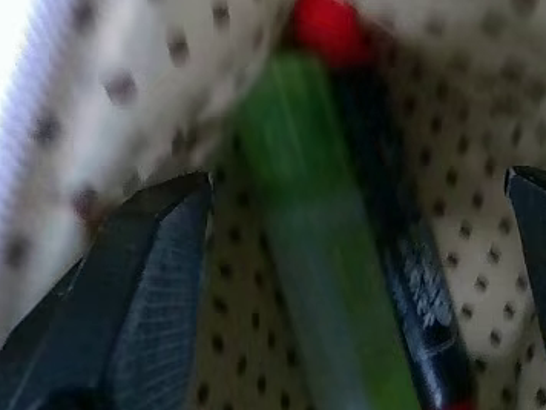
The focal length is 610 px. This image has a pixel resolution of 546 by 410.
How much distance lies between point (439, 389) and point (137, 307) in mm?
96

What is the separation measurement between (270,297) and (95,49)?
8.2 centimetres

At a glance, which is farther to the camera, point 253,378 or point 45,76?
point 253,378

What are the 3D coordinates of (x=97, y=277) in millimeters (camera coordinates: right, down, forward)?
(-19, 8, 69)

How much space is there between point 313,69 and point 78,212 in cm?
7.0

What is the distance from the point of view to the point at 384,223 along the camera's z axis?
139 millimetres

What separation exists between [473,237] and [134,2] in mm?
99

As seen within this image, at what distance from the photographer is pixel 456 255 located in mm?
144

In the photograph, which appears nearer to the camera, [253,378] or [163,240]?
[163,240]

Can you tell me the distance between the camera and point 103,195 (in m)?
0.08

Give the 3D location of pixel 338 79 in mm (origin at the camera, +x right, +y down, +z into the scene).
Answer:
(15, -28, 134)

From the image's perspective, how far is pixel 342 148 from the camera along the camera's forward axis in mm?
134

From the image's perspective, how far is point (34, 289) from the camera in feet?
0.23

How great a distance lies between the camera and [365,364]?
13.4 cm

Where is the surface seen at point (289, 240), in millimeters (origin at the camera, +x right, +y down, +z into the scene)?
(4, 7, 133)

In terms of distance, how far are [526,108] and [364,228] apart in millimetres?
48

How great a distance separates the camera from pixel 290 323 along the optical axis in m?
0.14

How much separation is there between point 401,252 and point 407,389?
0.099ft

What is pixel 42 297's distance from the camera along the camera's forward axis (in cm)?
7.1

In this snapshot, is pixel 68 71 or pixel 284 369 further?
pixel 284 369

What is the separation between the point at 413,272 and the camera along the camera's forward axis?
141 millimetres
